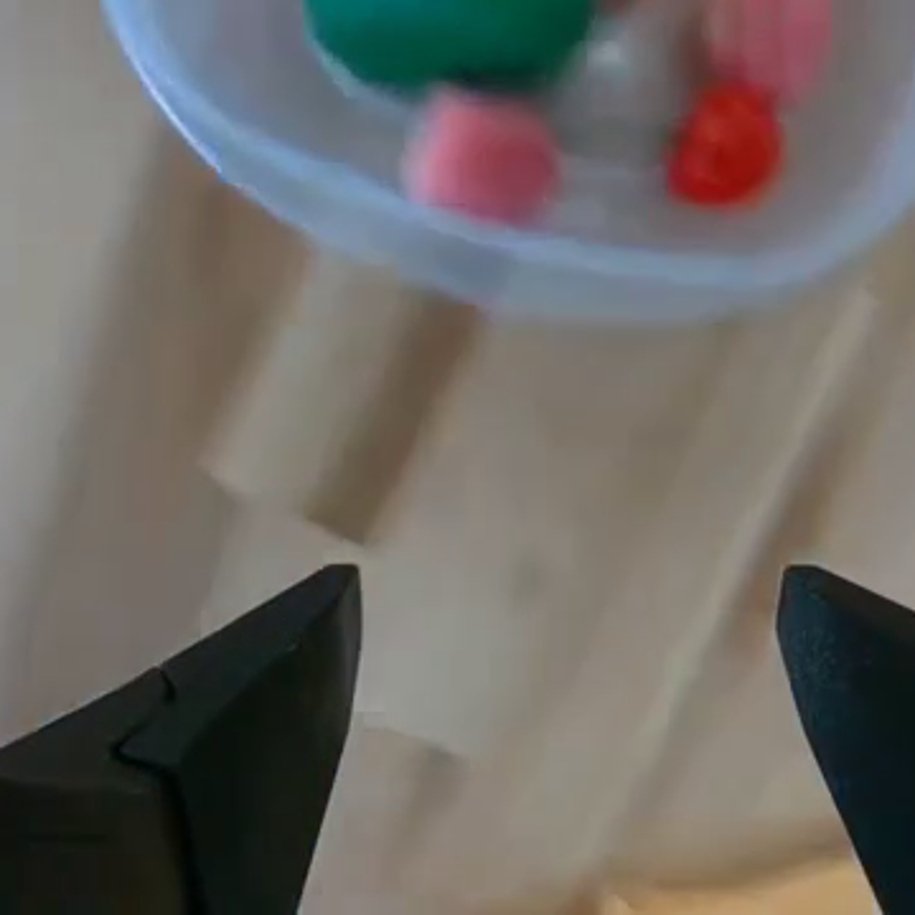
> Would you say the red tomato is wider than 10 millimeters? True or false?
true
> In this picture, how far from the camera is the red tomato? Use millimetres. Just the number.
180
